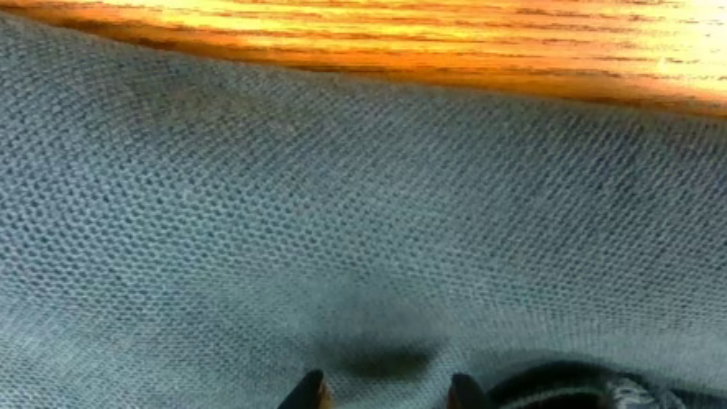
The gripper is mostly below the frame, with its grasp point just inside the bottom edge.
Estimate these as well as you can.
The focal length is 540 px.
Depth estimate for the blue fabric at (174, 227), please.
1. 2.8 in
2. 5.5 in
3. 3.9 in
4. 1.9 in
1

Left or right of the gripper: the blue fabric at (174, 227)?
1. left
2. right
1

